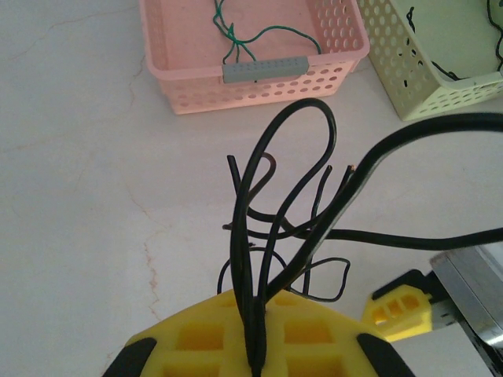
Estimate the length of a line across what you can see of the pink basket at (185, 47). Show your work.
Real size ≈ 20.0 cm
Opposite edges: (146, 56), (364, 56)
Size in pixels = 364 - 146 = 218 px
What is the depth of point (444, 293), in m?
0.189
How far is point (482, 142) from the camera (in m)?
0.361
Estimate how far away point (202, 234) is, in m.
0.312
